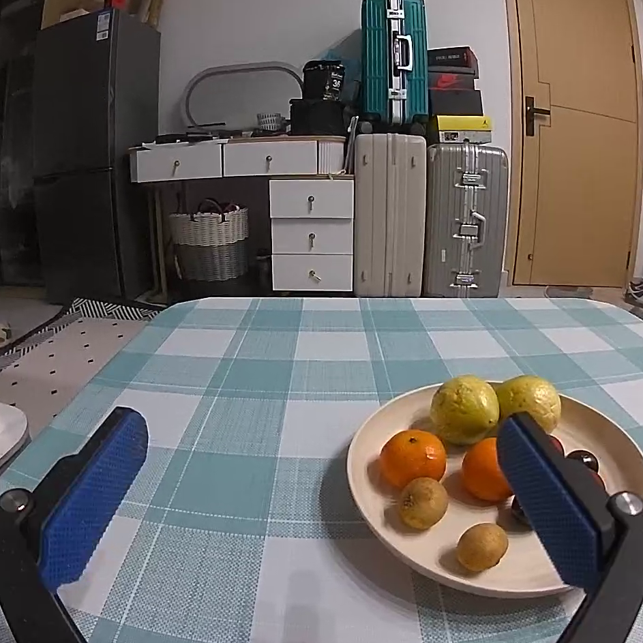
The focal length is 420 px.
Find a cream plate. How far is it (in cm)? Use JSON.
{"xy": [523, 574], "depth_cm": 15.8}
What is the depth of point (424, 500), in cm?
19.4
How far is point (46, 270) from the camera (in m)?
1.835
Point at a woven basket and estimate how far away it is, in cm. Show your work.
Position in the image: (213, 242)
Endpoints: (172, 240), (247, 240)
Size in pixels = 247 - 172 = 75 px
Actual size ≈ 33.6 cm
Depth = focal length × actual size / size in pixels = 420 × 33.6 / 75 = 188.2 cm
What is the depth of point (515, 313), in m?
0.535
